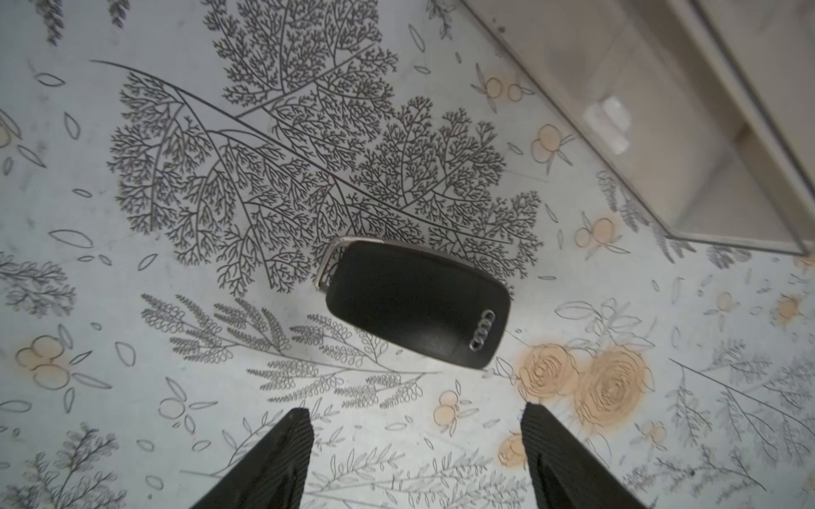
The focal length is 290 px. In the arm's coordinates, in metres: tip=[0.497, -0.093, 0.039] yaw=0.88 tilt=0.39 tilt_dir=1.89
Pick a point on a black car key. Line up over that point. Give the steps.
Black car key: at (414, 304)
Where the gripper would land: (399, 373)
Gap right in the image ≈ 0.003 m
Gap up in the image ≈ 0.035 m
Image right, in the arm's axes = (cos(yaw), sin(yaw)) = (cos(0.88), sin(0.88)) = (0.637, 0.771)
Image up, in the arm's axes = (-sin(yaw), cos(yaw)) = (-0.771, 0.637)
Move = gap right * image right + gap up * image up = 0.003 * (0.637, 0.771) + 0.035 * (-0.771, 0.637) = (-0.025, 0.025) m
New position = tip + move = (0.497, -0.093) + (-0.025, 0.025) = (0.472, -0.068) m
Distance to move = sqrt((-0.025)^2 + 0.025^2) = 0.035 m
Lined up before moving (within 0.02 m)? 0.035 >= 0.02, so no
